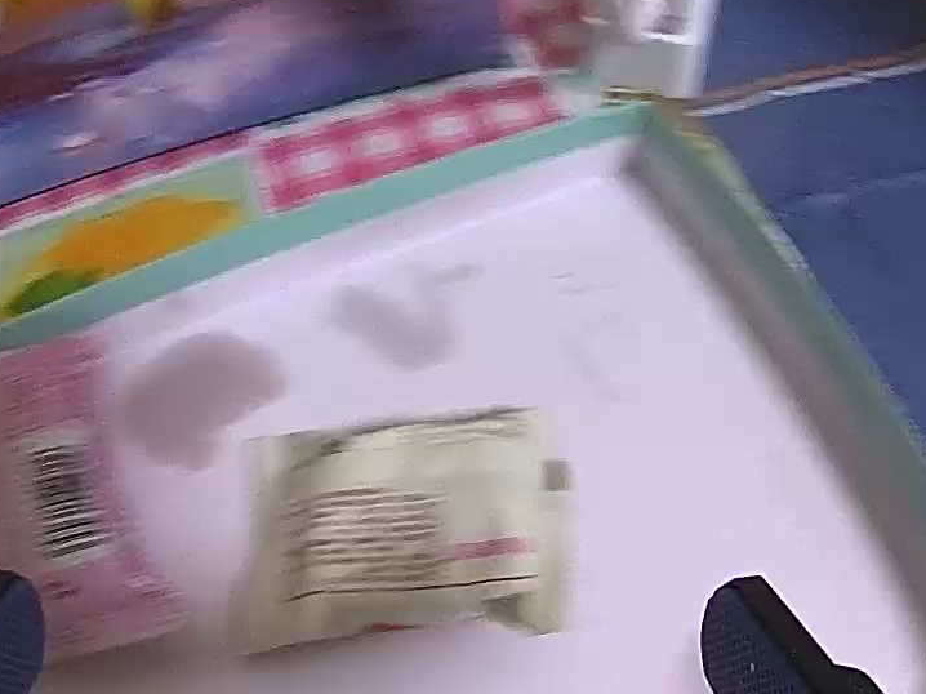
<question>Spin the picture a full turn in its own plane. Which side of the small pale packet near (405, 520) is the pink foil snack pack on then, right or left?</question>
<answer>left</answer>
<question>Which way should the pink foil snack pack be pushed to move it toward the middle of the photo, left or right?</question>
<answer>right</answer>
